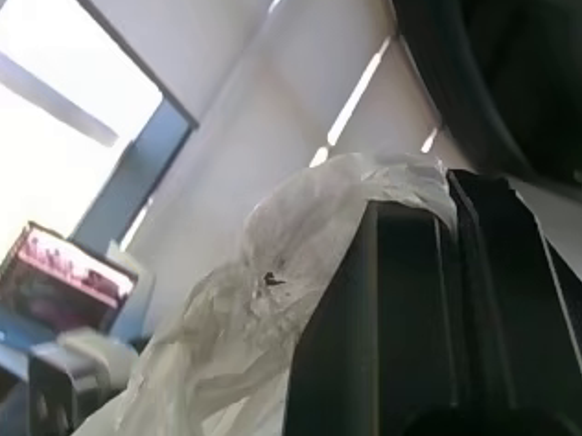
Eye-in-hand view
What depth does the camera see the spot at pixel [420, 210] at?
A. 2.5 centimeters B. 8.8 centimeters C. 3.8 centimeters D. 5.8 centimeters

B

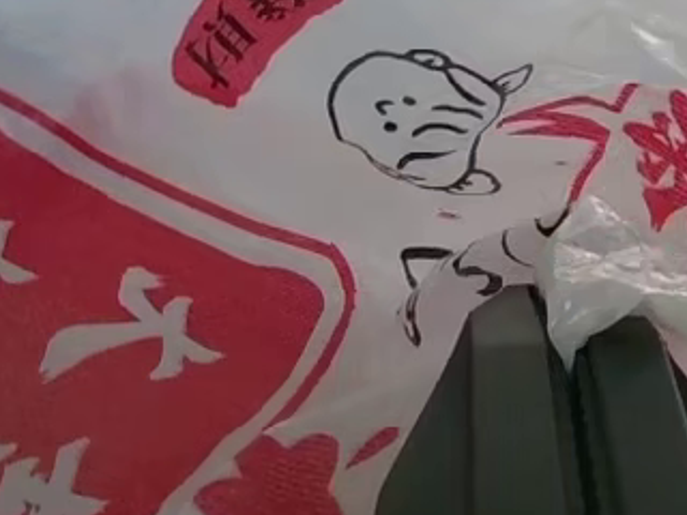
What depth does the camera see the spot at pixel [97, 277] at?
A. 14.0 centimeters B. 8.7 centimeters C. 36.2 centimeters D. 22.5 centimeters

A

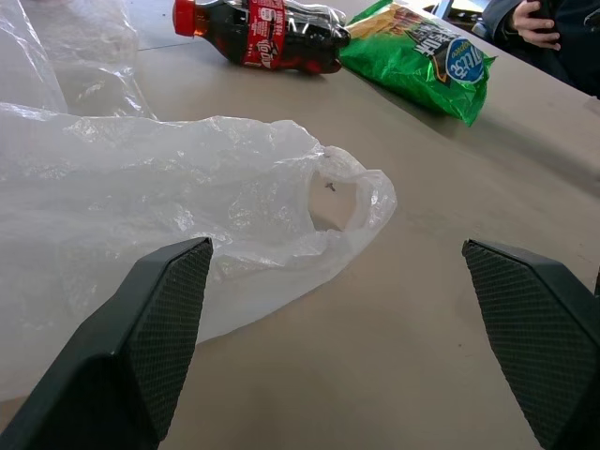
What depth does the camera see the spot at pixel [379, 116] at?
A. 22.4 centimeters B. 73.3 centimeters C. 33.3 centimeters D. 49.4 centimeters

C

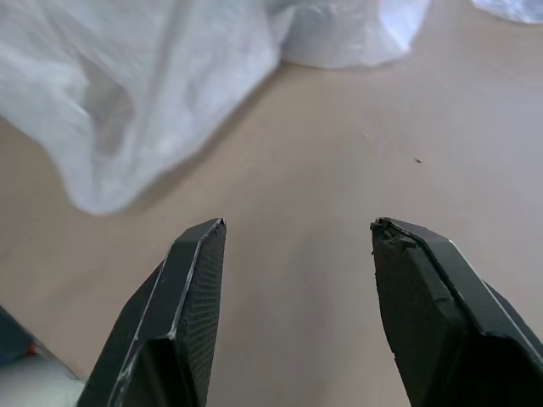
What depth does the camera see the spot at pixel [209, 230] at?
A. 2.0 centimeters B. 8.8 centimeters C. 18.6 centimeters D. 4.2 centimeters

B

